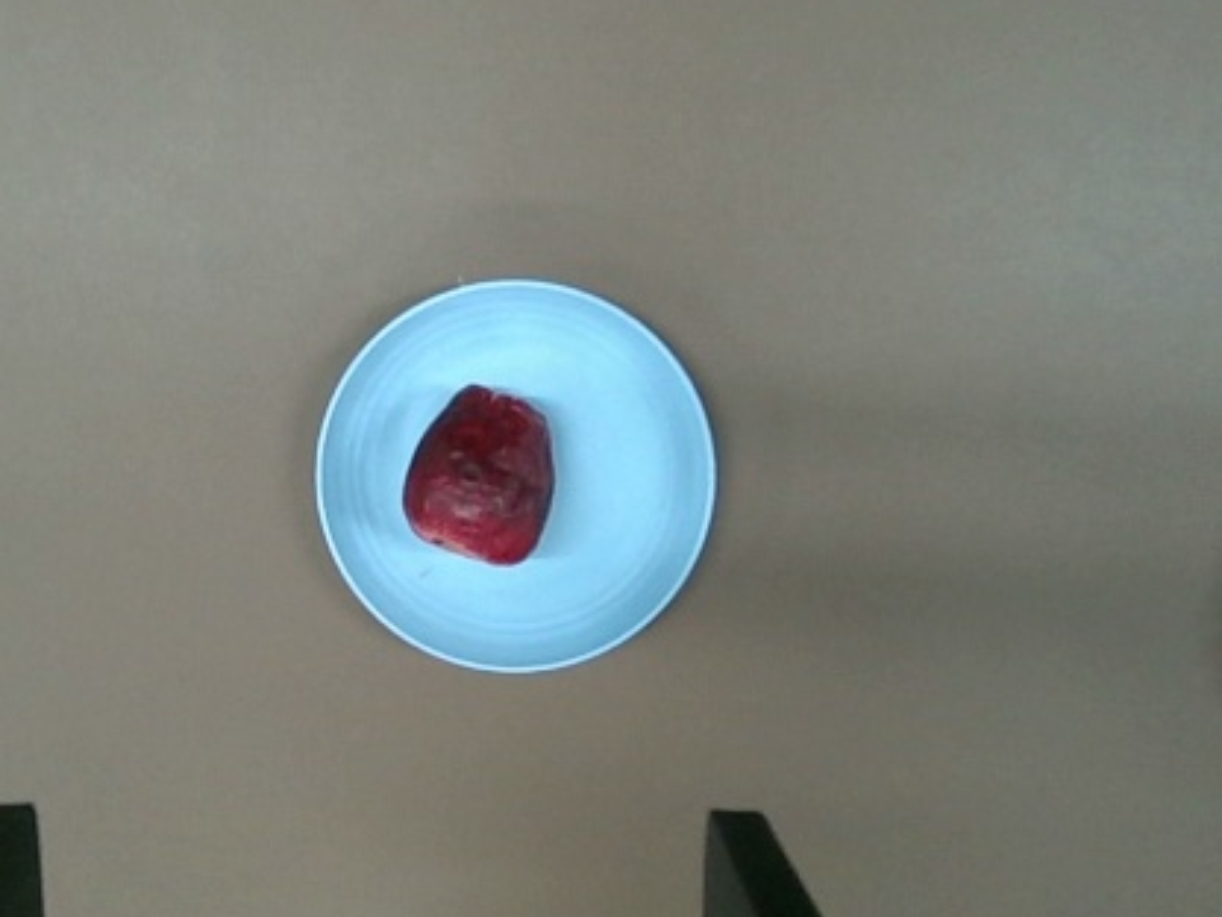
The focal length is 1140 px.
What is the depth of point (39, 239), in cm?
59.1
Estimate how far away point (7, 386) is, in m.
0.603
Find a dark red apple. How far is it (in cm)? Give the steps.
Pixel: (477, 492)
Edges: (458, 550), (510, 394)
Apparent span = sqrt((510 - 458)^2 + (550 - 394)^2) = 164 px
Real span: about 7.9 cm
Depth = focal length * real span / apparent span = 1140 * 7.9 / 164 = 54.9 cm
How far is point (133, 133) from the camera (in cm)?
58.1
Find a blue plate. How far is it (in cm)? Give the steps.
Pixel: (633, 451)
Edges: (318, 476), (715, 476)
Apparent span = 715 - 318 = 397 px
Real span: about 19.9 cm
Depth = focal length * real span / apparent span = 1140 * 19.9 / 397 = 57.1 cm
